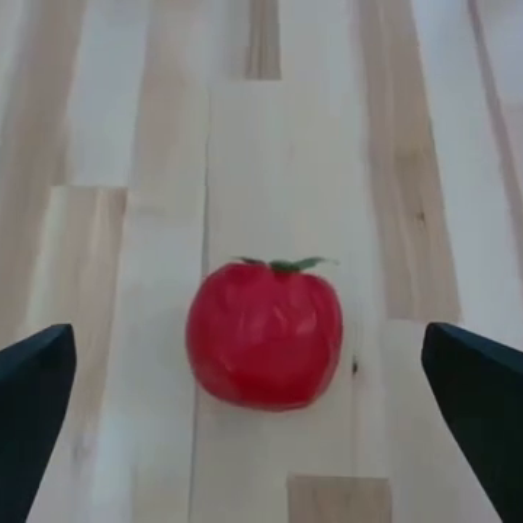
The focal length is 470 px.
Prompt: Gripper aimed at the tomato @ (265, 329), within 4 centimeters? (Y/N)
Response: Y.

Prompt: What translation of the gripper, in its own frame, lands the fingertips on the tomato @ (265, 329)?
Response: Right 1.1 centimeters / down 2.4 centimeters / forward 5.7 centimeters.

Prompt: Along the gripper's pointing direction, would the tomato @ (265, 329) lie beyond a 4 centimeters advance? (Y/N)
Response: Y.

